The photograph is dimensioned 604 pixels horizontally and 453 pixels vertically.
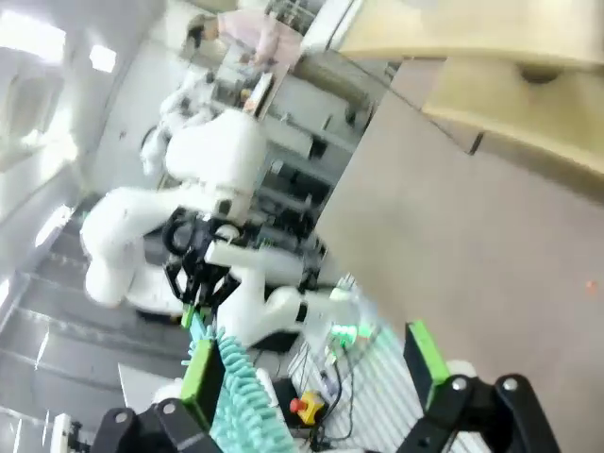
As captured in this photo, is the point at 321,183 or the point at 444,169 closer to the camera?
the point at 444,169

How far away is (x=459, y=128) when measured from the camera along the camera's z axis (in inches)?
25.19

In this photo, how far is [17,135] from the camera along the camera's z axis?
2.025 metres

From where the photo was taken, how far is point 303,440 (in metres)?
0.970

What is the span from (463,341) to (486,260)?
0.139m

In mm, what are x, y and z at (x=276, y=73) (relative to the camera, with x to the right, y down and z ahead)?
(-172, -1029, 2011)

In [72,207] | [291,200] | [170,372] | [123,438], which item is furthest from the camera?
[72,207]

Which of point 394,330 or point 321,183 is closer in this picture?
point 394,330

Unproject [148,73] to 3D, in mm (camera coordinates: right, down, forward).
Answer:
(-2304, -2396, 4321)

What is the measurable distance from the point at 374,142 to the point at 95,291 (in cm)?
79.1

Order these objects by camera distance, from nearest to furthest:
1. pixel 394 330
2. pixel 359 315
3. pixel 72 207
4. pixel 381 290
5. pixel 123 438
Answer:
pixel 123 438
pixel 394 330
pixel 381 290
pixel 359 315
pixel 72 207

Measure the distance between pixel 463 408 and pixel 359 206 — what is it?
2.629ft

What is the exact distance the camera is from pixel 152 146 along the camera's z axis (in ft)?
6.166

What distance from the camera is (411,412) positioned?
2.244ft

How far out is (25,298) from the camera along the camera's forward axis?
99.58 inches

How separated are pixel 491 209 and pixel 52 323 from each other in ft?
11.545

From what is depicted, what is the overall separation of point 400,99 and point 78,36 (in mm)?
3116

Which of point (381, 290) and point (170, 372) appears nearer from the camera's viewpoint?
point (381, 290)

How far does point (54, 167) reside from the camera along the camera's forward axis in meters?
3.180

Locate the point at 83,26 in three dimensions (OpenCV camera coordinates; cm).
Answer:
(-204.0, -192.2, 225.5)

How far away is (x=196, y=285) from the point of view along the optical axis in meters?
0.496

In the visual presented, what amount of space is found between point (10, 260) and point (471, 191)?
12.902ft

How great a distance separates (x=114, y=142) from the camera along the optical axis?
4.771 metres
